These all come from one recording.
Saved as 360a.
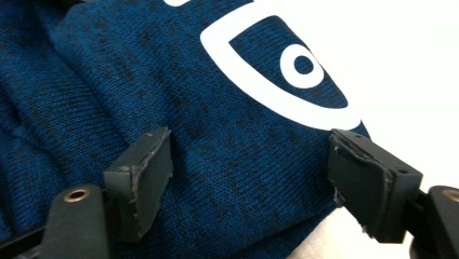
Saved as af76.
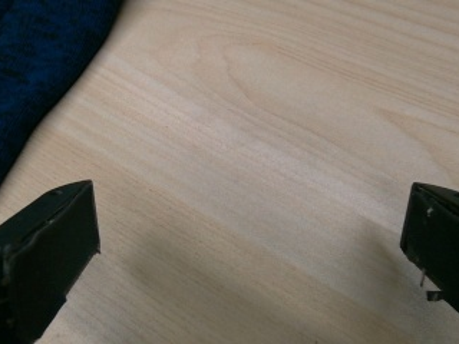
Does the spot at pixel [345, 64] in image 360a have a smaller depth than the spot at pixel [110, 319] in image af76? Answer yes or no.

no

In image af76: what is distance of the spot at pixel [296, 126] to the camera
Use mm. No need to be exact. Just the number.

125

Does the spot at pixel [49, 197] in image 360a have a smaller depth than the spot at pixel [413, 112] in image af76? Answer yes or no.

yes

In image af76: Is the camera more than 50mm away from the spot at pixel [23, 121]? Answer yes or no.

yes

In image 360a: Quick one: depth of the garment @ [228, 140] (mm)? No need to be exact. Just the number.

106

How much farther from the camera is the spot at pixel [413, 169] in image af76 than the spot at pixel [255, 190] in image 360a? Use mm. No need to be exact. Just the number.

21

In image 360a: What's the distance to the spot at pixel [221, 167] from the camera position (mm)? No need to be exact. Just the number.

98

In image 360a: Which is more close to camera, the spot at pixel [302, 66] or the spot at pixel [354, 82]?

spot at pixel [302, 66]

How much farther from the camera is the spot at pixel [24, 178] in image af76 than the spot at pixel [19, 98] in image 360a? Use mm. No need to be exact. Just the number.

21

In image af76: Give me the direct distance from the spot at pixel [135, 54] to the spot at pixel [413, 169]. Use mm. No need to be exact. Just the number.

126

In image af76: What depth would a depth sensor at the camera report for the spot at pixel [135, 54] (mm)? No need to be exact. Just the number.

142

